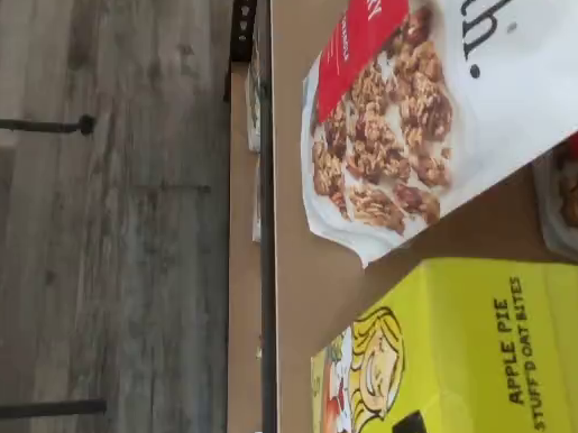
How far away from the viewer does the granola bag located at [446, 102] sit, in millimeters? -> 238
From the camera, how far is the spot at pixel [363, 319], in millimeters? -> 246
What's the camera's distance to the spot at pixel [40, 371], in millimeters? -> 999
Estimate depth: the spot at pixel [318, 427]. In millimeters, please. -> 298
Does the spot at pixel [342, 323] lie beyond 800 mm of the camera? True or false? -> False.
